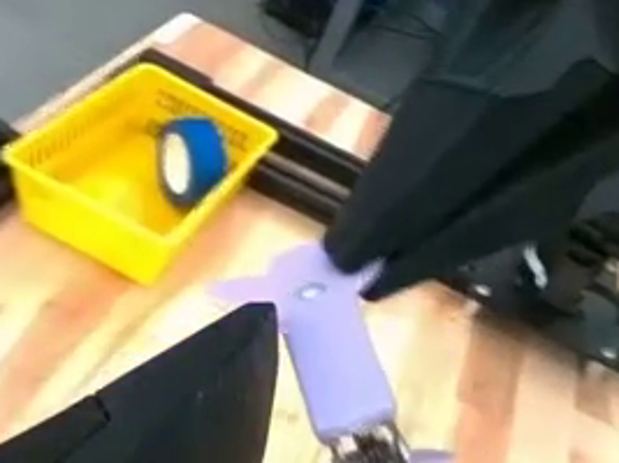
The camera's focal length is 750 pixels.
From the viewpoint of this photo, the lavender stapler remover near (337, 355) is 10.4 cm away.
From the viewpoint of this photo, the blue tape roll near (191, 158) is 51.7 cm away.
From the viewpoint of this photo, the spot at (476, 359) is 53.0 cm away.
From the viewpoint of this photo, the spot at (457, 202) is 11.6 cm away.
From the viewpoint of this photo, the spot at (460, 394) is 50.2 cm away.
